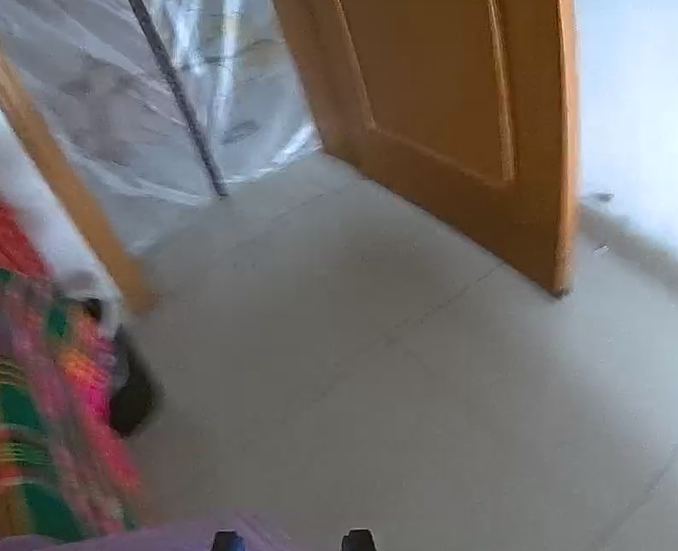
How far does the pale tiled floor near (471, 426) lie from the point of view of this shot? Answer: Approximately 93.6 centimeters
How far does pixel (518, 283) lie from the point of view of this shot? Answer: Approximately 119.3 centimeters
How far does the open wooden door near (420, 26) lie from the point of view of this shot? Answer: Approximately 104.9 centimeters
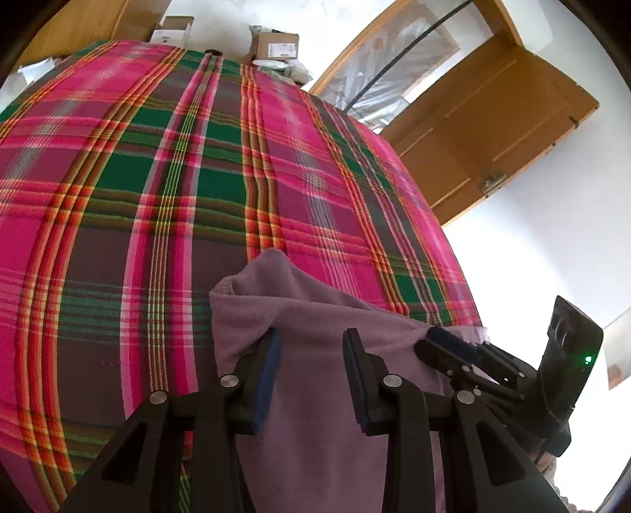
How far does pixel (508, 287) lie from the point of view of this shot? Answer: Approximately 112.5 centimeters
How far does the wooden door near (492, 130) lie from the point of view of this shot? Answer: Approximately 97.4 centimeters
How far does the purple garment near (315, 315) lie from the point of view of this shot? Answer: Approximately 13.7 centimeters
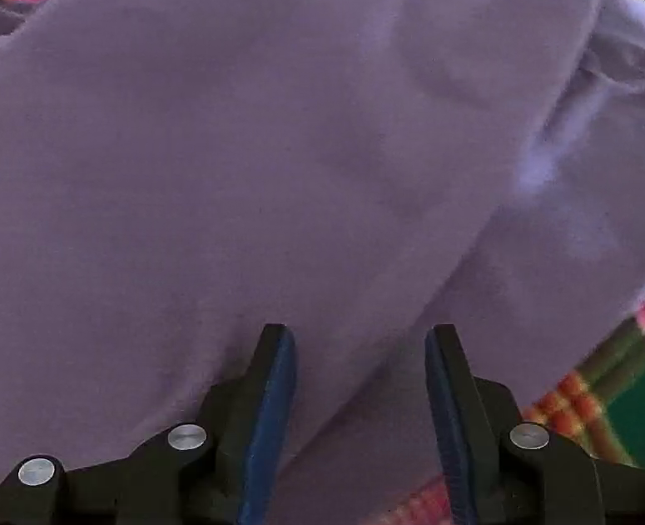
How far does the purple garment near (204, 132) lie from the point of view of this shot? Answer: Approximately 15.7 centimeters
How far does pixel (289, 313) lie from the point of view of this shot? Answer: Approximately 14.0 centimeters
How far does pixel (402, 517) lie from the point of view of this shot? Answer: Approximately 12.4 centimeters
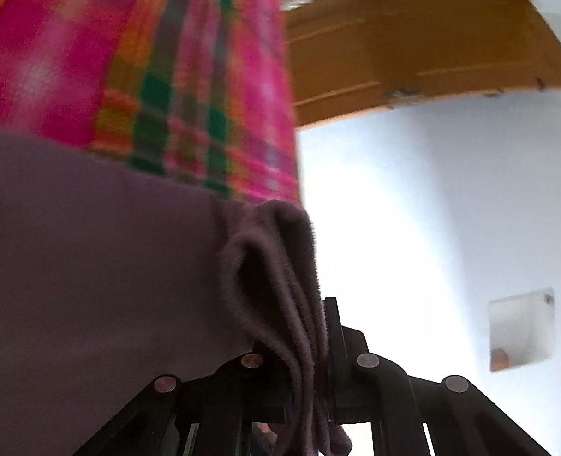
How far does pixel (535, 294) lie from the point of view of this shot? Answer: Approximately 104.0 centimeters
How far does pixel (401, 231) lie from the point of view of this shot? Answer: Approximately 139.3 centimeters
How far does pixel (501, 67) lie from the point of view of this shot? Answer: Approximately 91.4 centimeters
